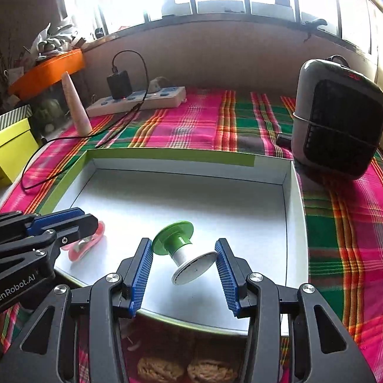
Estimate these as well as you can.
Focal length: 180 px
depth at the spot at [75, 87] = 42.7 cm.
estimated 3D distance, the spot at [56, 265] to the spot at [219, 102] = 39.1 cm.
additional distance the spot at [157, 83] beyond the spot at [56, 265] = 22.5 cm.
